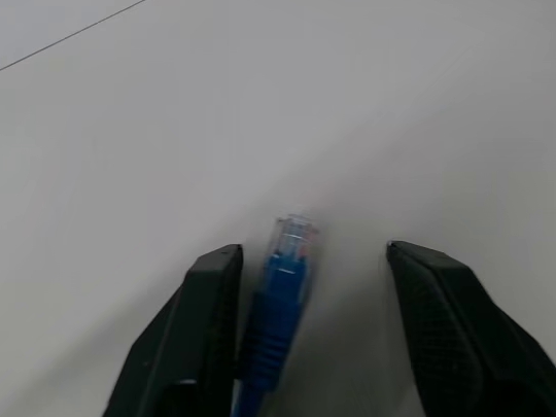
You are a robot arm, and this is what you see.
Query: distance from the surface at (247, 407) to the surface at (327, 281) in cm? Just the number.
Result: 3.7
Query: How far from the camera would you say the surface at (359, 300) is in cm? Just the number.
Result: 10.3
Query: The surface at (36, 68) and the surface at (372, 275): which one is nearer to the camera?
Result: surface at (372, 275)
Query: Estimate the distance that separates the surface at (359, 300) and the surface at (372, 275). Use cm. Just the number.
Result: 0.8
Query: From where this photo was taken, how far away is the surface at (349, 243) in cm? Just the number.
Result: 11.1
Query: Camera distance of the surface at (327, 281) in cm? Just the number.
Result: 10.6
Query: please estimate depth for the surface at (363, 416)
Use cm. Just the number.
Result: 8.9
